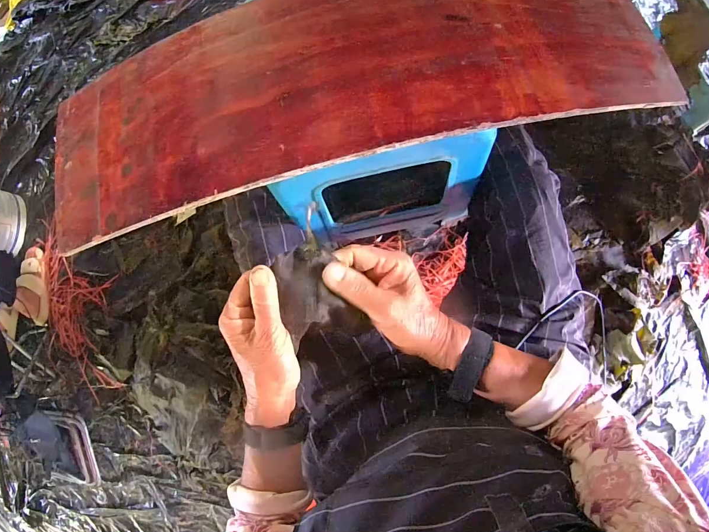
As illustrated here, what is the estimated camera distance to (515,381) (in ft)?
0.97

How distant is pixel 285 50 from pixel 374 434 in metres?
0.43

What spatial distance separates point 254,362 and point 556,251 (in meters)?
0.40

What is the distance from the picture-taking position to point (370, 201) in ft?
2.63

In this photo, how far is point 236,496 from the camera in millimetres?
303

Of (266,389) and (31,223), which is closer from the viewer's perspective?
(266,389)

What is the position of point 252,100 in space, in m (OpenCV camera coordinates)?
(-0.107, -0.180, 0.351)

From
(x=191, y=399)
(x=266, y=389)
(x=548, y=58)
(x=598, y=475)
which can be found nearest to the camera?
(x=598, y=475)

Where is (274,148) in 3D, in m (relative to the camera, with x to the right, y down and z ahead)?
(-0.079, -0.118, 0.346)

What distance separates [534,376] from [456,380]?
76mm

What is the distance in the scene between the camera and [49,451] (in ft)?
2.57

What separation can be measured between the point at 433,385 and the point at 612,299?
61.4 cm

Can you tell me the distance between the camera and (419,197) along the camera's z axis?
30.94 inches

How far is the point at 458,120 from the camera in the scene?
0.33m

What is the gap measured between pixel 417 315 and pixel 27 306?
3.762 ft

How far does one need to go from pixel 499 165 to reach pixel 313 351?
15.86 inches

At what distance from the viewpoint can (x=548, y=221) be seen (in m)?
0.45

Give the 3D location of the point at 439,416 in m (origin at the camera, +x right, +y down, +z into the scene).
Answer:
(0.084, 0.144, 0.321)

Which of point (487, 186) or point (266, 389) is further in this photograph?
point (487, 186)

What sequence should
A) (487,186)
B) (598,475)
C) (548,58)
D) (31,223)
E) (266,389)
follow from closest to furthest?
(598,475), (266,389), (548,58), (487,186), (31,223)

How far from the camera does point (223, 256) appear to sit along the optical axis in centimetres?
78.5

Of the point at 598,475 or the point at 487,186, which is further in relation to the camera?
the point at 487,186

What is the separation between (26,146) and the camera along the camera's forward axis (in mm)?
881
